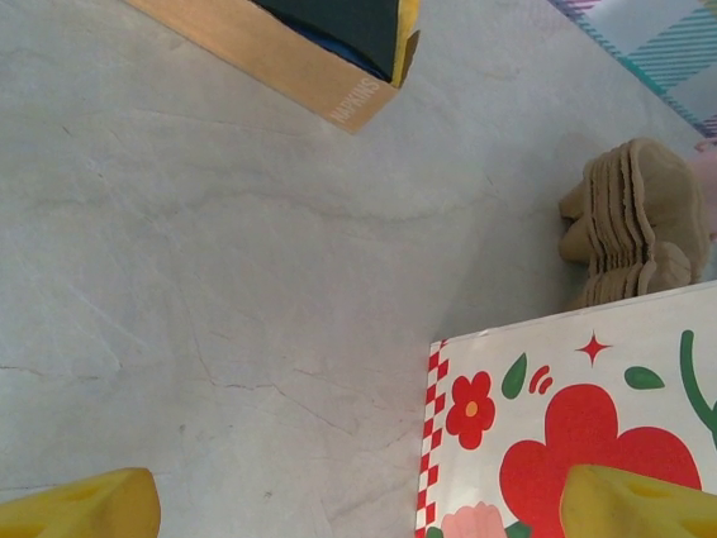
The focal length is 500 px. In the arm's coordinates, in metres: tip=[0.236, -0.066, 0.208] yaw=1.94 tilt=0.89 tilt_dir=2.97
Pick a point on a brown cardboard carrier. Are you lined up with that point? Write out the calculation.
Brown cardboard carrier: at (237, 31)
Going straight down, the gripper lands at: (153, 464)
Error right in the image ≈ 0.015 m
Error up in the image ≈ 0.240 m
Image right, in the arm's axes = (cos(yaw), sin(yaw)) = (cos(1.94), sin(1.94)) = (-0.361, 0.933)
Image up, in the arm's axes = (-sin(yaw), cos(yaw)) = (-0.933, -0.361)
Move = error right · image right + error up · image up = 0.015 · (-0.361, 0.933) + 0.240 · (-0.933, -0.361) = (-0.229, -0.073) m
Target = tip + move = (0.236, -0.066) + (-0.229, -0.073) = (0.007, -0.139) m
Distance to move = √((-0.229)² + (-0.073)²) = 0.240 m
Lined up (within 0.02 m)? 0.240 ≥ 0.02, so no
